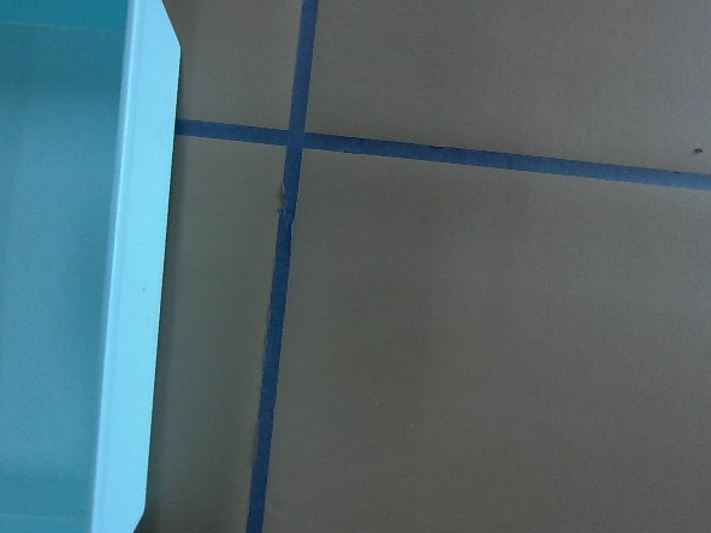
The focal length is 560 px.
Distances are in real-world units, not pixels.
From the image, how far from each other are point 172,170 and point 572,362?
0.283 m

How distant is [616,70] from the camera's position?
1.189 feet

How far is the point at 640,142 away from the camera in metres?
0.363

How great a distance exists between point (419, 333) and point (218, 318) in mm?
127

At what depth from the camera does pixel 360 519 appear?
1.156 feet

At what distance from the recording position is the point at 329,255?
353 mm

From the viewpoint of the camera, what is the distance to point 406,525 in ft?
1.160

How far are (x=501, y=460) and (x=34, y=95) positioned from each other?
373 millimetres

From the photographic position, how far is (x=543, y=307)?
0.359m

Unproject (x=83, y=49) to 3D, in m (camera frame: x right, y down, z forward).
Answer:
(-0.171, -0.136, 0.346)

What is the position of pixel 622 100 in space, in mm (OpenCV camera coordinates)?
(174, -108, 362)

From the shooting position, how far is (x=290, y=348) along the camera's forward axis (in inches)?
13.85

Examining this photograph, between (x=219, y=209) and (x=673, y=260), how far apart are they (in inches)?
11.60

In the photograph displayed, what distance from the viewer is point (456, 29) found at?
1.175 feet

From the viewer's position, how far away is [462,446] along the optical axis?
1.167ft

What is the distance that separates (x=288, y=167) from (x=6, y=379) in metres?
0.217

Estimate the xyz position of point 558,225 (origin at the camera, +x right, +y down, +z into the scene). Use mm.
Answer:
(131, -26, 360)

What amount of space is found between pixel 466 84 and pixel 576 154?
8.5cm
